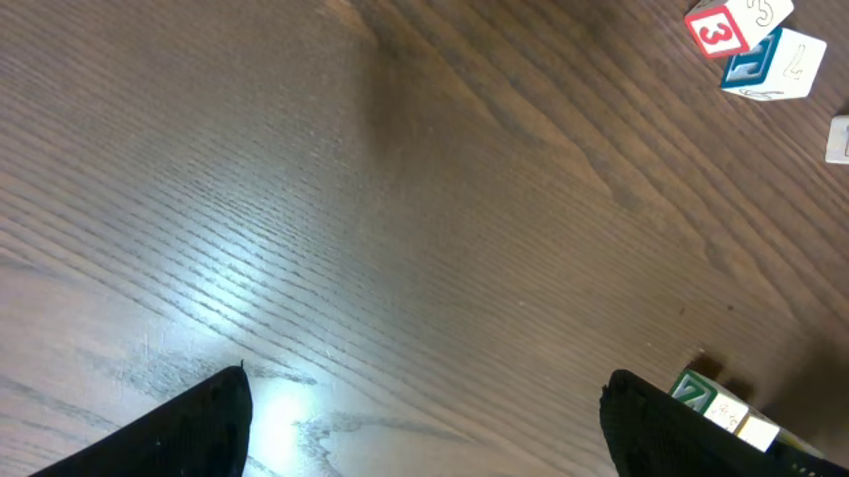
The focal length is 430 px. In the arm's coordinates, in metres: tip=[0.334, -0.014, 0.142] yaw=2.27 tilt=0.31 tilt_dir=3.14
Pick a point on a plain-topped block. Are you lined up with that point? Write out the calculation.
Plain-topped block: at (771, 73)
Going straight down, the gripper lands at: (370, 238)
Offset right in the image ≈ 0.216 m
Offset up in the image ≈ 0.093 m
Image right, in the arm's axes = (cos(yaw), sin(yaw)) = (cos(2.27), sin(2.27)) = (-0.644, 0.765)
Image up, in the arm's axes = (-sin(yaw), cos(yaw)) = (-0.765, -0.644)
Move = offset right × image right + offset up × image up = 0.216 × (-0.644, 0.765) + 0.093 × (-0.765, -0.644) = (-0.210, 0.105) m
Target = tip + move = (0.334, -0.014) + (-0.210, 0.105) = (0.124, 0.091) m
Distance to move = √((-0.210)² + 0.105²) = 0.235 m
Lined up (within 0.02 m)? 0.235 ≥ 0.02, so no
